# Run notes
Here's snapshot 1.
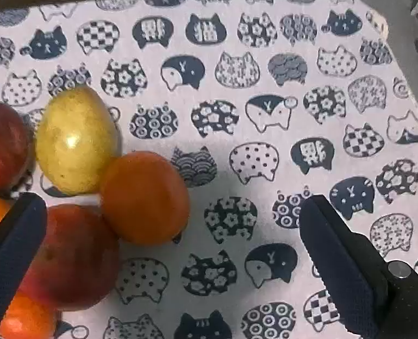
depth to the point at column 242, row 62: 30.3 cm
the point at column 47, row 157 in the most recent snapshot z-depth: 21.5 cm
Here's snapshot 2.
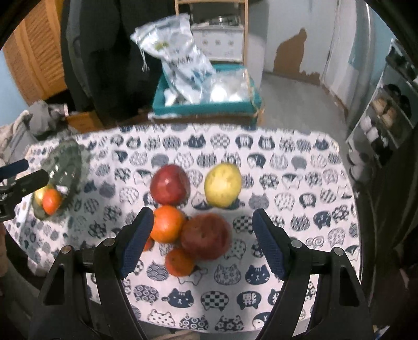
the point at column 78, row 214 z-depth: 26.1 cm
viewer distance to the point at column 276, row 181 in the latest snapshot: 30.2 cm
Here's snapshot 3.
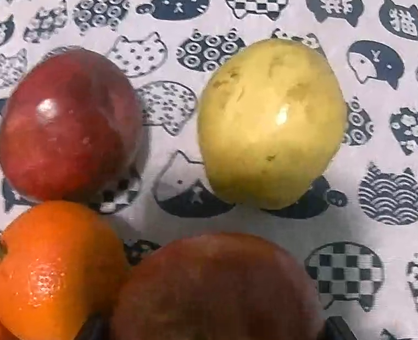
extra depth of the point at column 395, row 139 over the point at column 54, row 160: 5.3 cm
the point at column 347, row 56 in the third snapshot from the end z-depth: 30.7 cm
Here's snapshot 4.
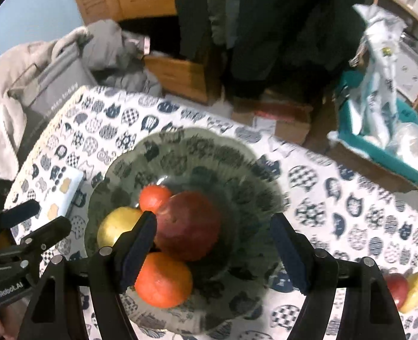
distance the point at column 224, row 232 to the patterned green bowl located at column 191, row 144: 13.5 cm
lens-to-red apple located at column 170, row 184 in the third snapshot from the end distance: 24.6 cm
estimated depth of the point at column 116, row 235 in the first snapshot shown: 21.4 cm
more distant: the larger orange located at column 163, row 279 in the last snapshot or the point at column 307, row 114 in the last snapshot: the point at column 307, row 114 in the last snapshot
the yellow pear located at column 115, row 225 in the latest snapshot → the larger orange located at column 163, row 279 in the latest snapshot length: 7.9 cm
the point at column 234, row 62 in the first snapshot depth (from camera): 30.2 cm
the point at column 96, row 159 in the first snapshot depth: 21.8 cm
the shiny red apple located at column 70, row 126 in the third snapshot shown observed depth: 12.2 cm
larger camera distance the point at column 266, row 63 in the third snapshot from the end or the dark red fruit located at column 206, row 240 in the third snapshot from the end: the point at column 266, row 63 in the third snapshot from the end
